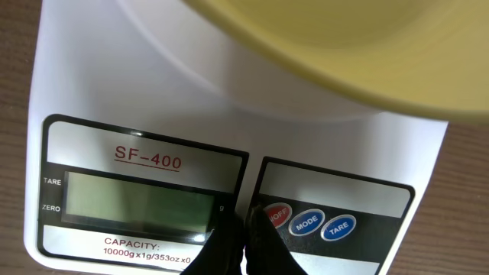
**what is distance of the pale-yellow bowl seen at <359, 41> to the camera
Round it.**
Around 9 cm.

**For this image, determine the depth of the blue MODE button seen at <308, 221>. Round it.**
Maybe 10 cm.

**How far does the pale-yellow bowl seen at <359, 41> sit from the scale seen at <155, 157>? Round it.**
That's roughly 8 cm.

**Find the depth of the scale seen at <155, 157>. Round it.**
Roughly 9 cm.

